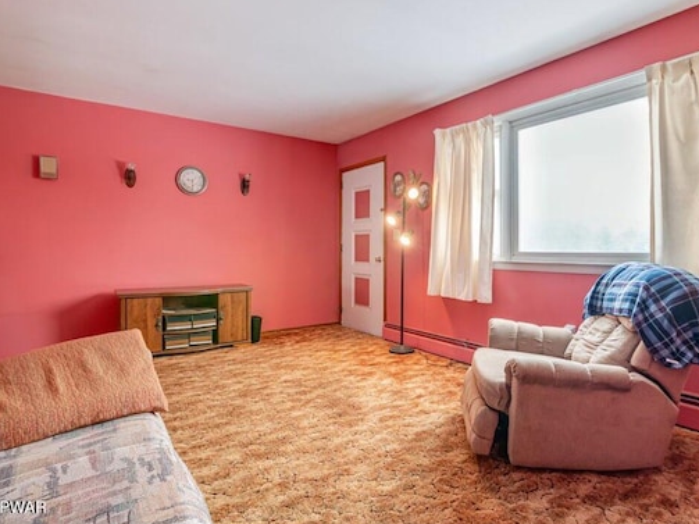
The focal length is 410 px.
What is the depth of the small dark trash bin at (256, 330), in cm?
460.9
